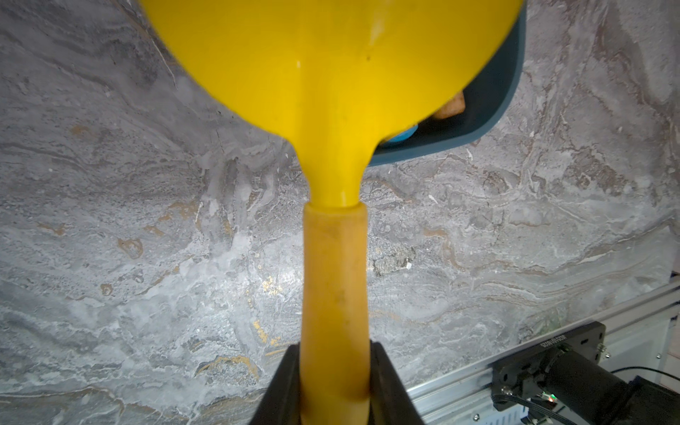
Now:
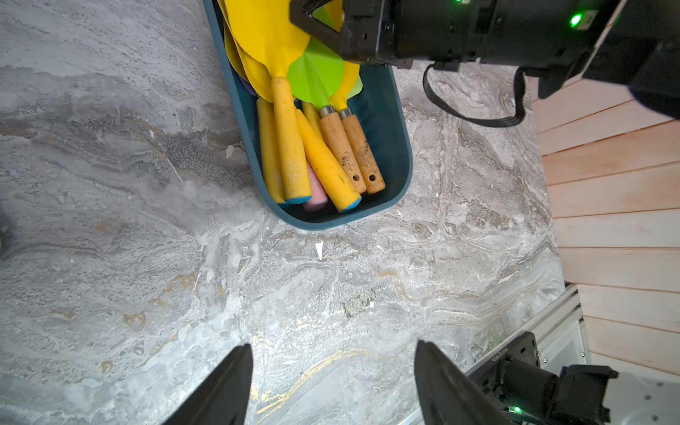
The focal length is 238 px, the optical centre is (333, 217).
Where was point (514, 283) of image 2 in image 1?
[601, 264]
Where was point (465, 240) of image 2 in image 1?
[553, 203]
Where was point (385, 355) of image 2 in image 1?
[414, 322]
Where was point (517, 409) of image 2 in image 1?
[553, 397]
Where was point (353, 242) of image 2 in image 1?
[398, 187]
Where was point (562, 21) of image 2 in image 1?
moved
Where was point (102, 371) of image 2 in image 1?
[103, 293]
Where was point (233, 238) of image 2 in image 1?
[242, 164]
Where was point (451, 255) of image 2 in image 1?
[527, 220]
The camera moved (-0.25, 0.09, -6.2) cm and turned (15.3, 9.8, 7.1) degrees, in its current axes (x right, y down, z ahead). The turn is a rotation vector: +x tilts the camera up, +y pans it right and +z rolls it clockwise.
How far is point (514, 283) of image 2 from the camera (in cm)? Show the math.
Match in image 1: (601, 264)
Lens distortion: small
With the camera's turn undone = (601, 264) rotated by (-15.3, -9.8, -7.1) degrees = (543, 292)
Parallax in x = 543 - 514 = 29 px
Pixels from centre = 543 - 333 = 210 px
Depth = (focal length * move right - pixels from centre * move ahead) / parallax = (238 * (-0.25) - 210 * (-6.2)) / 29 = (-59.5 - (-1302)) / 29 = 1242.5 / 29 = 42.8 cm
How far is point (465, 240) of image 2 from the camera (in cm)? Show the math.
Match in image 1: (553, 203)
Lens distortion: small
With the camera's turn undone = (553, 203) rotated by (-15.3, -9.8, -7.1) degrees = (489, 243)
Parallax in x = 489 - 465 = 24 px
Pixels from centre = 489 - 333 = 156 px
Depth = (focal length * move right - pixels from centre * move ahead) / parallax = (238 * (-0.25) - 156 * (-6.2)) / 24 = (-59.5 - (-967.2)) / 24 = 907.7 / 24 = 37.8 cm
